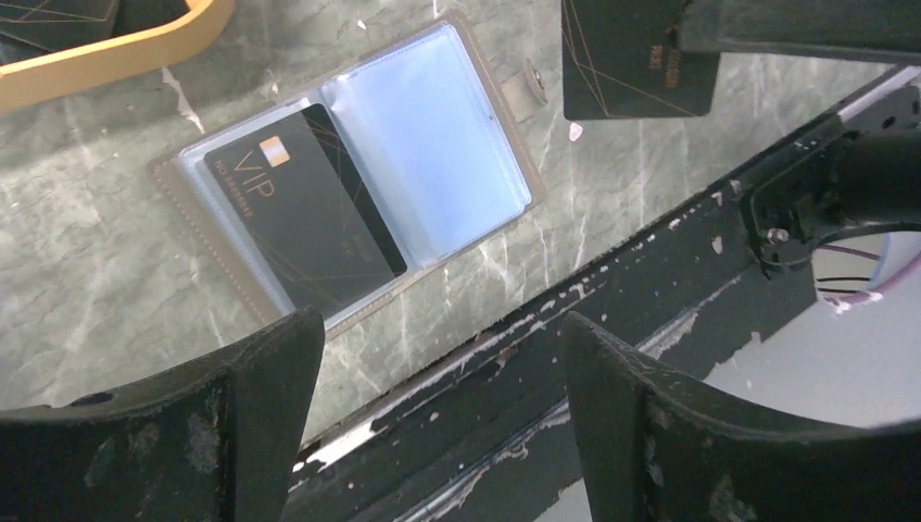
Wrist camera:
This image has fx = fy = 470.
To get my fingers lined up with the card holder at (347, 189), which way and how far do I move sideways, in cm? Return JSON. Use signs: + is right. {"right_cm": -5}
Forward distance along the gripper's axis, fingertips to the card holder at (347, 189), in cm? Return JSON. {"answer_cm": 8}
